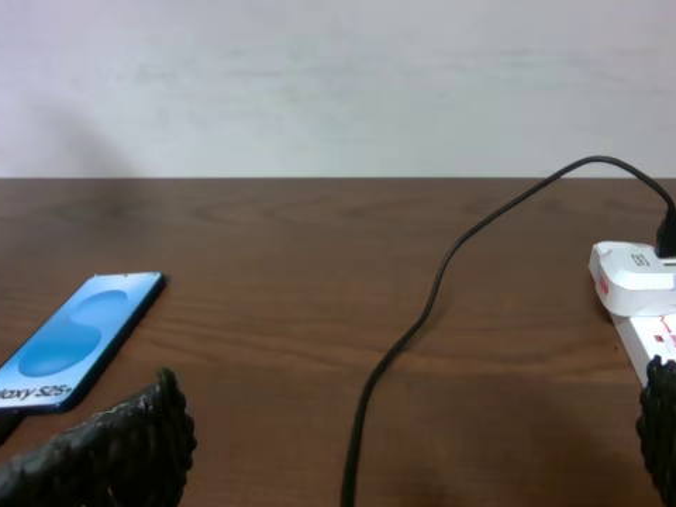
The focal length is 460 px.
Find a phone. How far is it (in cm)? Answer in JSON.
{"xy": [41, 380], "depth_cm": 31.8}
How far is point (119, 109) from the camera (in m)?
0.612
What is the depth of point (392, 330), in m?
0.361
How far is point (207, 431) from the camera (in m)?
0.287
